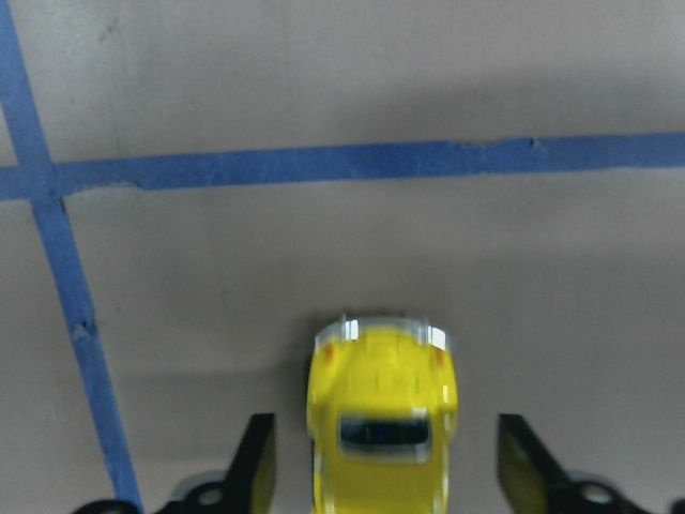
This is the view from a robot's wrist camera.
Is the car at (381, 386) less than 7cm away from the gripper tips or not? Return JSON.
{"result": true}
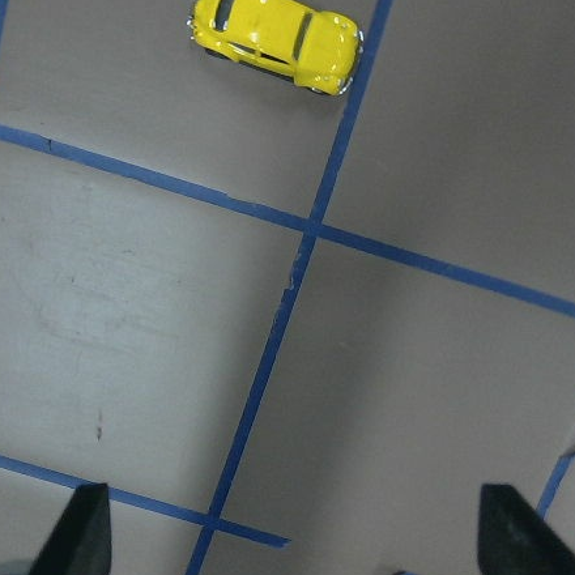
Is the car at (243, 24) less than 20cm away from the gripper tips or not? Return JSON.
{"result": false}
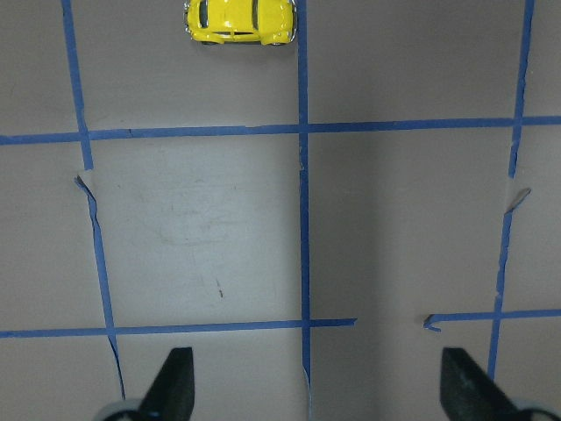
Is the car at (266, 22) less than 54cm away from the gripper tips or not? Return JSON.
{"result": true}
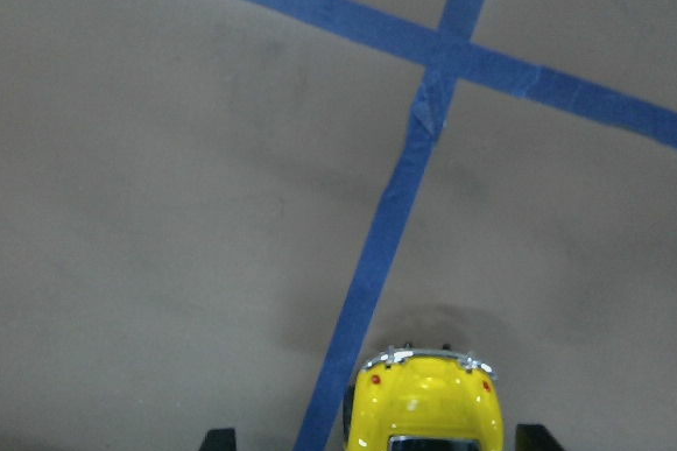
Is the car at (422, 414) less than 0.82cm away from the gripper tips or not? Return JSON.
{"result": false}
